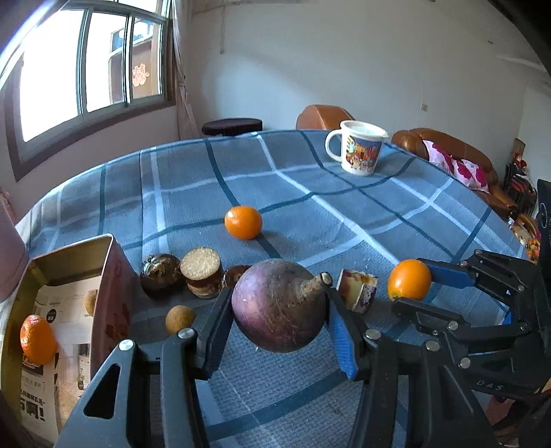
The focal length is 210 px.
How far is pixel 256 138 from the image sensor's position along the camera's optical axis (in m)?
0.385

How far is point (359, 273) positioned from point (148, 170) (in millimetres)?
349

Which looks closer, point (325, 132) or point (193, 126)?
point (325, 132)

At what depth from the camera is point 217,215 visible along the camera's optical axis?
25.8cm

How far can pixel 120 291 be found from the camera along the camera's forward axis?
134 millimetres

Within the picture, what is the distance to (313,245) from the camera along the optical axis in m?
0.223

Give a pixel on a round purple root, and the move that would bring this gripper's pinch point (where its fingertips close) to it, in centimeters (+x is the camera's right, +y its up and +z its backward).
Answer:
[276,316], offset (0.0, 0.0, 4.3)

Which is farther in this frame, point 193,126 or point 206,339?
point 193,126

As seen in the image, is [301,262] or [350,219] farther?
[350,219]

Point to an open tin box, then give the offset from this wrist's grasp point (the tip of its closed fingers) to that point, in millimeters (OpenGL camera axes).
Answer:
(103, 247), offset (-167, 25, -22)

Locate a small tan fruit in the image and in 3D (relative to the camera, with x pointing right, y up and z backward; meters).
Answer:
(179,318), at (-0.066, -0.055, -0.125)

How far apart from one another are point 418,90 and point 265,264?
9.881 feet

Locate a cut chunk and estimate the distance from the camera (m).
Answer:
[356,289], 0.144 m

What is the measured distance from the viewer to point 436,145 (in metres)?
1.650

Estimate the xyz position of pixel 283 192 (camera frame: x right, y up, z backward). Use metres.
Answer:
(0.010, 0.067, -0.309)

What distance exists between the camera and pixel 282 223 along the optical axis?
25.2cm

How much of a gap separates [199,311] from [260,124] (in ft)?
6.841

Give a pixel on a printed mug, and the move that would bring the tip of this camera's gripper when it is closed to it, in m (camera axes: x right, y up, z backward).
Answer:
[358, 151], offset (0.155, 0.199, -0.231)

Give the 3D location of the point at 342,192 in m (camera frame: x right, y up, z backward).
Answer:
(0.105, 0.073, -0.327)

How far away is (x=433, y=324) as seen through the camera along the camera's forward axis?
0.098 m

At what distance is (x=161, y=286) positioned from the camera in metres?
0.151

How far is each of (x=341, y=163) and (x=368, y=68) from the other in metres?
2.342
